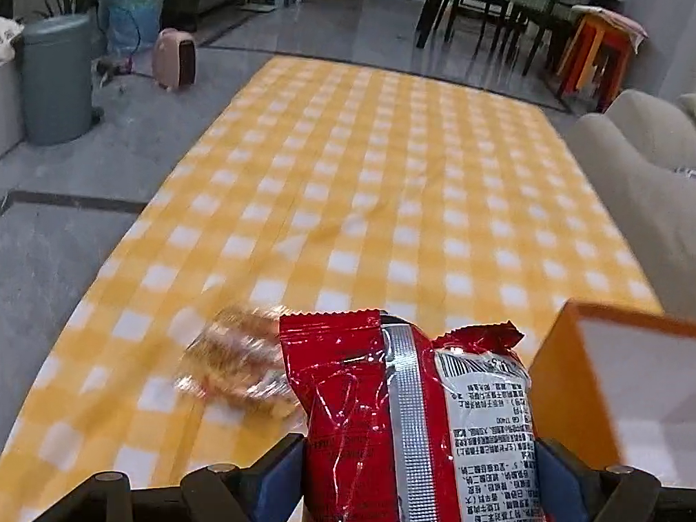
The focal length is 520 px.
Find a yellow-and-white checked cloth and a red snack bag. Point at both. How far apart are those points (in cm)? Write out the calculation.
Yellow-and-white checked cloth: at (337, 188), depth ~ 56.4 cm
Red snack bag: at (421, 484), depth ~ 11.9 cm
Offset across the image ~ 21.5 cm
Depth offset = 56.4 - 11.9 = 44.5 cm
Straight-line distance = sqrt(offset across the image**2 + depth offset**2) = sqrt(21.5**2 + 44.5**2) = 49.4 cm
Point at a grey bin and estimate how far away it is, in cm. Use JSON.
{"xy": [57, 85], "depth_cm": 113.7}
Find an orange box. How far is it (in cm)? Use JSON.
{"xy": [666, 397], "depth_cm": 38.1}
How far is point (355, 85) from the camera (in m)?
0.861
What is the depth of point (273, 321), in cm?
34.8
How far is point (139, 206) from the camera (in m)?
1.116
